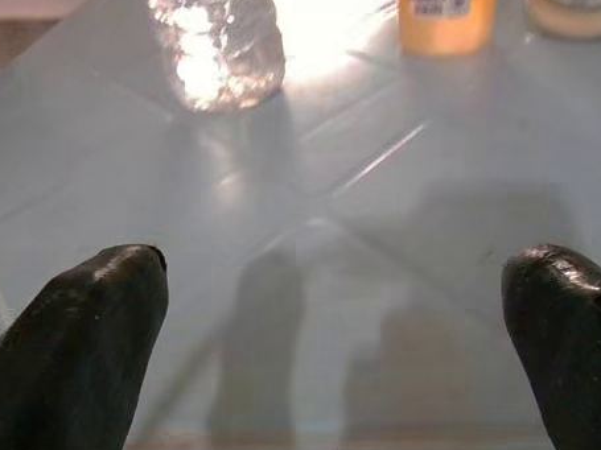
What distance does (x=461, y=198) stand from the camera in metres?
0.197

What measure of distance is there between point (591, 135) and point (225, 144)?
0.515ft

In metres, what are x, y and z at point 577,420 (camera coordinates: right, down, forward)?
(0.041, 0.029, 0.078)

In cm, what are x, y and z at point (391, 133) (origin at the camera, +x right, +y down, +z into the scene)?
(4.0, -4.0, 24.0)

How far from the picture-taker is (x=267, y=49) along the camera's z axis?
261mm

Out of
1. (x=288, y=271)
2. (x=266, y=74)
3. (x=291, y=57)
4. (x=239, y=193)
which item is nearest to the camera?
(x=288, y=271)

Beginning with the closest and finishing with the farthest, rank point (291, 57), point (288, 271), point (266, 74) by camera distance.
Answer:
point (288, 271)
point (266, 74)
point (291, 57)

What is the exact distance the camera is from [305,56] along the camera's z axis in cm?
32.3

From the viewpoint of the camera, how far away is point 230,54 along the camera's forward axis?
0.254 m

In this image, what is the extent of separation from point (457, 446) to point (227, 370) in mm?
65

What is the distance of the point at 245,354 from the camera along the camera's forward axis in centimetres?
15.7

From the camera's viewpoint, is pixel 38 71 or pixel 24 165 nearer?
pixel 24 165

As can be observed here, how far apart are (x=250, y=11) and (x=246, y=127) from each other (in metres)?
0.052

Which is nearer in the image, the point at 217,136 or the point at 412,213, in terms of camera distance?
the point at 412,213

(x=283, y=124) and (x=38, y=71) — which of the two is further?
(x=38, y=71)

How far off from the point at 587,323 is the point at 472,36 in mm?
248

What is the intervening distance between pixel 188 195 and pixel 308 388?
0.358 feet

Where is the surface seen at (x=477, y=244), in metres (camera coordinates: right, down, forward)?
(0.058, 0.007, 0.178)

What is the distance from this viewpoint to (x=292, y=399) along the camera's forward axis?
144 mm

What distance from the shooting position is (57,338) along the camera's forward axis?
0.224ft

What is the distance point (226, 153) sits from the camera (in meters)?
0.247

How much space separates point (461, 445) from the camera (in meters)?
0.126

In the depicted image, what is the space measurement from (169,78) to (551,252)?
0.231 meters
